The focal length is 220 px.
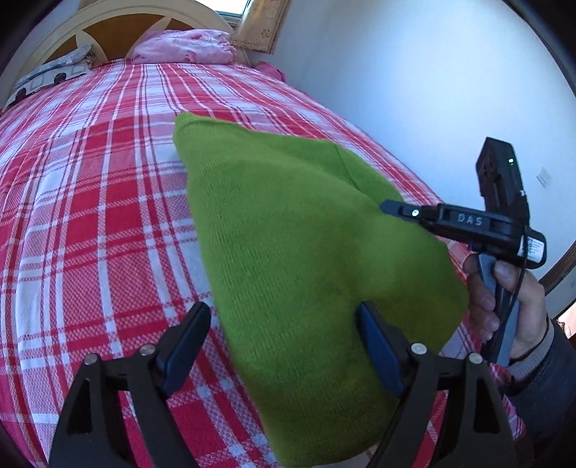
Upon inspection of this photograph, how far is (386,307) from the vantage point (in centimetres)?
12.7

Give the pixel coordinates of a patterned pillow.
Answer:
(47,76)

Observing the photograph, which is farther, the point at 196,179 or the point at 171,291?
the point at 196,179

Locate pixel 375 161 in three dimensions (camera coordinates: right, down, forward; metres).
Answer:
(0.190, -0.170, 0.394)

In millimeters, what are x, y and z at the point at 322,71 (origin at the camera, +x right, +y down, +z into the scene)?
(348, -1488, 1429)

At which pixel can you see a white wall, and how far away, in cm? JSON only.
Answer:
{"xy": [396, 72], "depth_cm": 95.2}

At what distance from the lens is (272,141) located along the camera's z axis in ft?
0.73

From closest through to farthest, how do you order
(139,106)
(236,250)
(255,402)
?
(255,402)
(236,250)
(139,106)

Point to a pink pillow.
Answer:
[184, 47]

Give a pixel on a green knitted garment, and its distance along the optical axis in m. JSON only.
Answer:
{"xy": [288, 216], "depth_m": 0.138}

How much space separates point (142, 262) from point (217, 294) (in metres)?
0.07

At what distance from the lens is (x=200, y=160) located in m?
0.16

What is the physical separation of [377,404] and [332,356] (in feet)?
0.13

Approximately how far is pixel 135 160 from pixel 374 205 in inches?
10.10

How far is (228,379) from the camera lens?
10.5cm

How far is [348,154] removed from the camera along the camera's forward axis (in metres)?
0.24

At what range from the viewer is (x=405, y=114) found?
103.4 cm

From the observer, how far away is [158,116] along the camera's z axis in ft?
0.82

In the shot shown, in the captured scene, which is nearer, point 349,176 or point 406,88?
point 349,176

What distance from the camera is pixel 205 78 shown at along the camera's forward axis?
48.8 cm

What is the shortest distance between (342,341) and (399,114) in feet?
4.90
